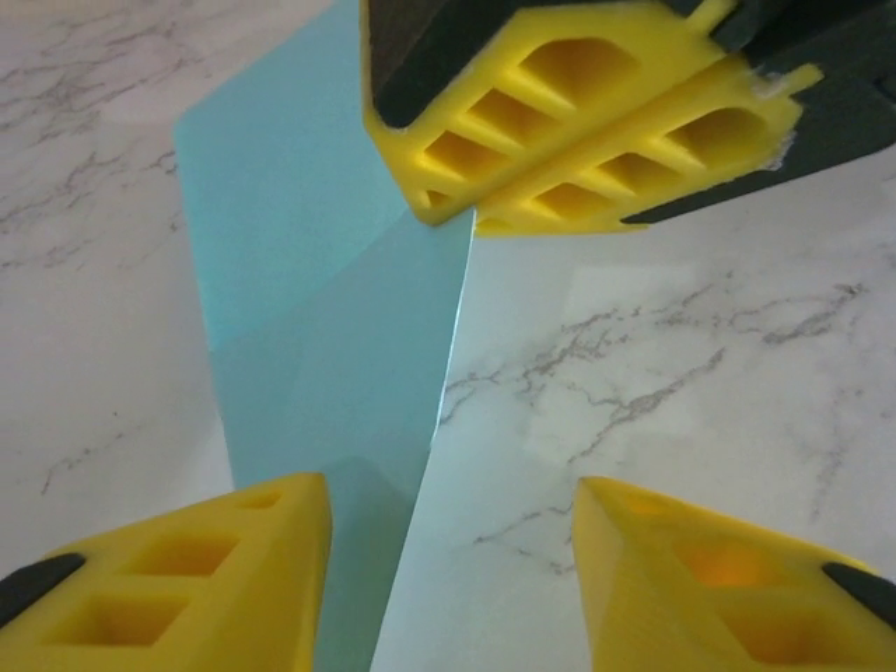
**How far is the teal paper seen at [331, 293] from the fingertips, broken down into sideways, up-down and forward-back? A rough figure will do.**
Left: 1 in, up: 0 in and forward: 3 in.

